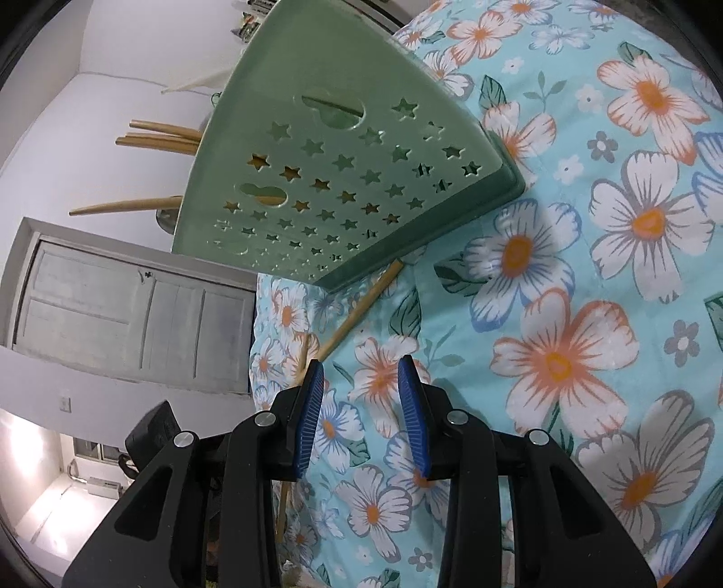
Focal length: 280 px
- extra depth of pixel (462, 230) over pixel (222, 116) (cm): 6.7
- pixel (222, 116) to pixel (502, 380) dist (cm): 16.0
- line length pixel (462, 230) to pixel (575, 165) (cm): 7.5
